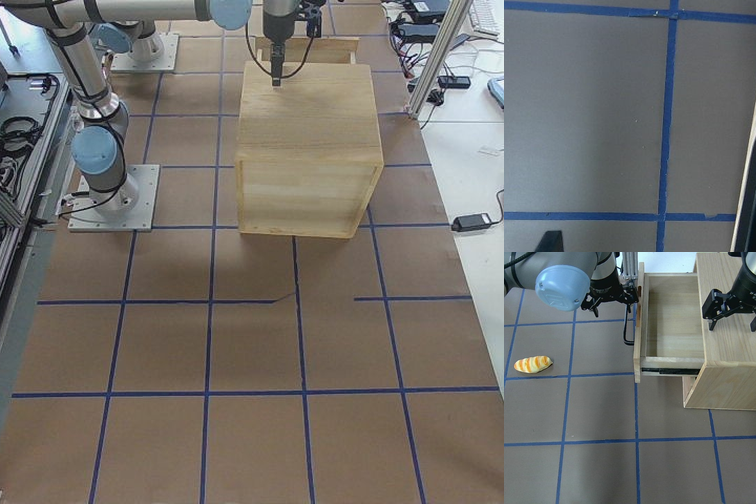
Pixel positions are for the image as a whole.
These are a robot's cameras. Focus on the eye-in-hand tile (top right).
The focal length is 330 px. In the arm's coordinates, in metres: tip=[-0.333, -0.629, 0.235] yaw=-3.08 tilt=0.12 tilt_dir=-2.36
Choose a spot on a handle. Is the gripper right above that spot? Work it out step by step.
Handle: at (755, 203)
Spot straight below the gripper: (633, 168)
Error right in the picture ≈ 0.036 m
Error up in the picture ≈ 0.024 m (measured in the arm's xy plane; from this camera angle, the point appears below the landing spot)
Picture right, in the arm's axes = (cos(yaw), sin(yaw)) = (cos(-3.08), sin(-3.08)) = (-0.998, -0.062)
Picture up, in the arm's axes = (-sin(yaw), cos(yaw)) = (0.062, -0.998)
Move = error right * picture right + error up * picture up = 0.036 * (-0.998, -0.062) + 0.024 * (0.062, -0.998) = (-0.034, -0.026) m
New position = tip + move = (-0.333, -0.629) + (-0.034, -0.026) = (-0.367, -0.655) m
Distance to move = sqrt((-0.034)^2 + (-0.026)^2) = 0.043 m
Lined up (within 0.02 m)? 0.043 >= 0.02, so no
